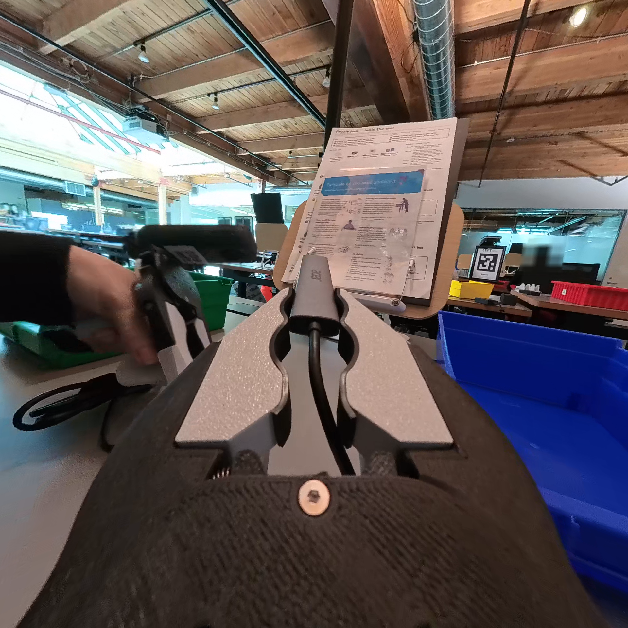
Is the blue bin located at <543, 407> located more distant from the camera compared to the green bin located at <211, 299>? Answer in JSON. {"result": false}
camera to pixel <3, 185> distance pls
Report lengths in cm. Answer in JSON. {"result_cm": 457}
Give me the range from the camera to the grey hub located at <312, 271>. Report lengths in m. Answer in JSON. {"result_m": 0.16}
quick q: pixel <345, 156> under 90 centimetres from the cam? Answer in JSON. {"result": true}
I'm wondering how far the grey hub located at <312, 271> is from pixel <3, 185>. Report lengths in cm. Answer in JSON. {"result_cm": 731}
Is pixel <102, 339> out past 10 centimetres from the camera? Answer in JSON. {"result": true}
